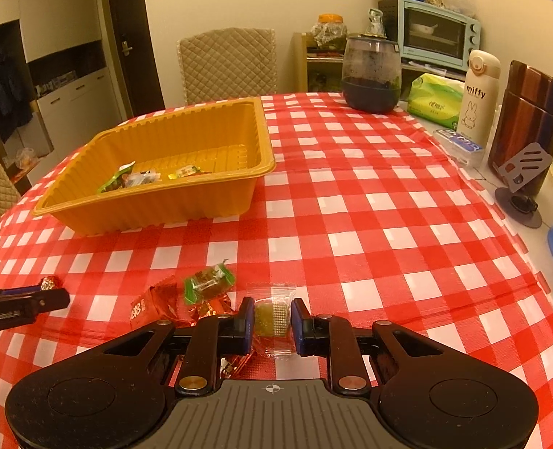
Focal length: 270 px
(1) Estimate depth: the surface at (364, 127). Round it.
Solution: Measured from the camera, the surface at (364, 127) is 44 cm away.
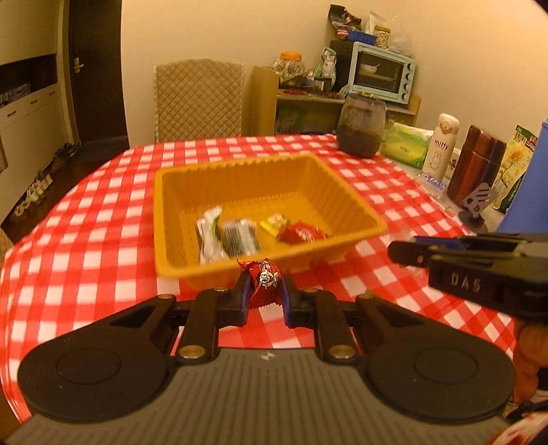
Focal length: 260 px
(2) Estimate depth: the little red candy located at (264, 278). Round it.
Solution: Measured from the camera, the little red candy located at (264, 278) is 14 cm away.
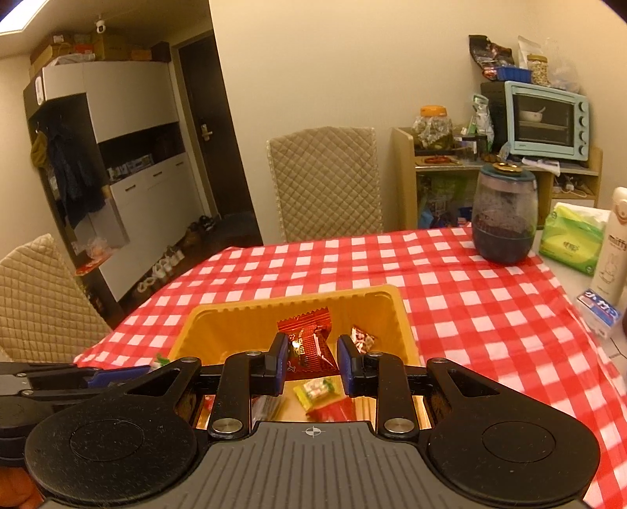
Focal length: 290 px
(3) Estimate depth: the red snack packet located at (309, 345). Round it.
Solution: Measured from the camera, the red snack packet located at (309, 345) is 13 cm away.
